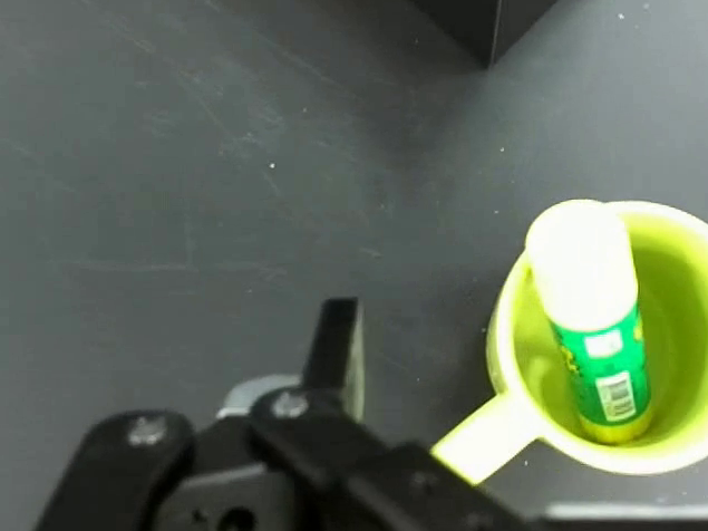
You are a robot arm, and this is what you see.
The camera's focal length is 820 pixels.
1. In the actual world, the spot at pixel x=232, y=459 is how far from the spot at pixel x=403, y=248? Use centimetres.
25.0 cm.
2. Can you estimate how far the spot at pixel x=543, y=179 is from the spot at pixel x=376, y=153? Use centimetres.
7.6 cm.
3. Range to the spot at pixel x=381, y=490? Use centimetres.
9.2 cm.
